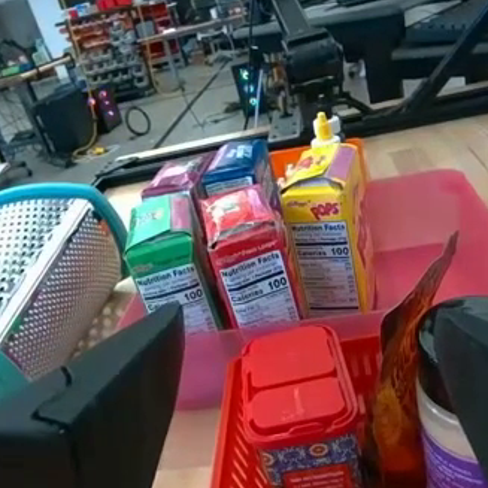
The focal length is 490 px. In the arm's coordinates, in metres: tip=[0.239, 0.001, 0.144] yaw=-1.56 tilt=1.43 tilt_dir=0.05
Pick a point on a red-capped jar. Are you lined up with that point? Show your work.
Red-capped jar: pixel (293, 402)
Where the gripper would land if it went straight down: below the image
Offset right in the image ~ -0.018 m
Offset up in the image ~ 0.054 m
Image right, in the arm's axes = (cos(yaw), sin(yaw)) = (cos(-1.56), sin(-1.56)) = (0.011, -1.000)
Image up, in the arm's axes = (-sin(yaw), cos(yaw)) = (1.000, 0.011)
Move = offset right * image right + offset up * image up = -0.018 * (0.011, -1.000) + 0.054 * (1.000, 0.011) = (0.054, 0.019) m
Goal = tip + move = (0.239, 0.001) + (0.054, 0.019) = (0.293, 0.020) m
Distance to move = sqrt(0.054**2 + 0.019**2) = 0.057 m
Lined up (within 0.02 m)? 0.057 >= 0.02, so no
